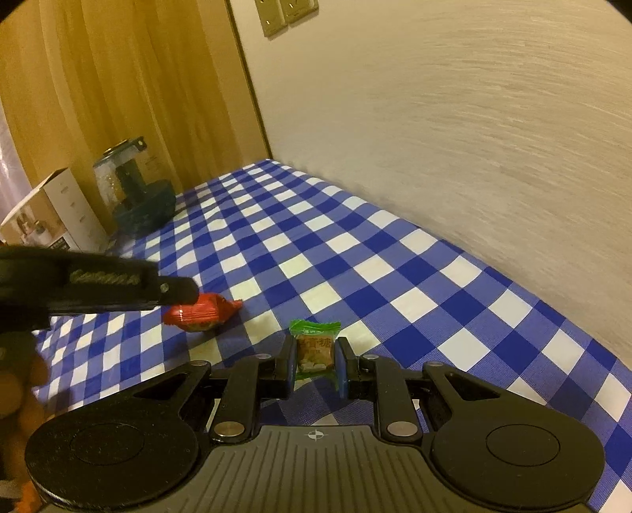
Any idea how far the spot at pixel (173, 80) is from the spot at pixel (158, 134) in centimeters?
11.4

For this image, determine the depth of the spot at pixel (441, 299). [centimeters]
21.5

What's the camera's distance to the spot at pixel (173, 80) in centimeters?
43.2

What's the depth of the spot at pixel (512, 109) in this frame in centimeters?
14.0

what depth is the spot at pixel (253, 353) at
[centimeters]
21.9

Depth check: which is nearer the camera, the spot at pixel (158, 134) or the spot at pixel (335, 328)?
spot at pixel (335, 328)

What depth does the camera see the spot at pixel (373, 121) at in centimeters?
28.1

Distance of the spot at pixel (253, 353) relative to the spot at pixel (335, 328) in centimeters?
10.0

